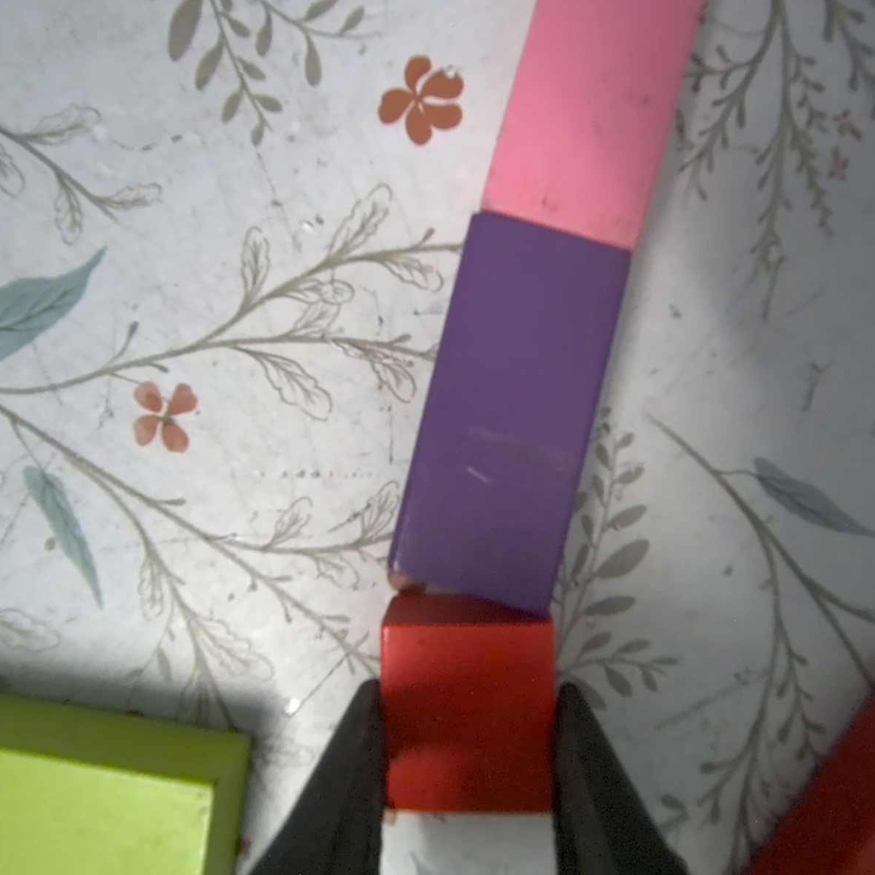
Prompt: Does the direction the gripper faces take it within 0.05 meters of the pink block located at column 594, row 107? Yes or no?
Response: No

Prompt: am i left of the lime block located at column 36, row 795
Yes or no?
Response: No

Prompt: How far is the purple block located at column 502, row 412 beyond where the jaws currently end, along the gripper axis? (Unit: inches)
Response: 0.5 inches

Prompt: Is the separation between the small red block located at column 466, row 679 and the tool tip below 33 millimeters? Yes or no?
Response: Yes

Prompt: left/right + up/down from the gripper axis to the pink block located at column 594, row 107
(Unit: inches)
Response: Right 0.8 inches, up 3.7 inches

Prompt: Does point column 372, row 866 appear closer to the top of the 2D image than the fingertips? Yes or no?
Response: No

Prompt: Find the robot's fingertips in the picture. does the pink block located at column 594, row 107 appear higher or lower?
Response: Higher

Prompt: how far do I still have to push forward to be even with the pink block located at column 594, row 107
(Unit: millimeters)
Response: 35 millimeters

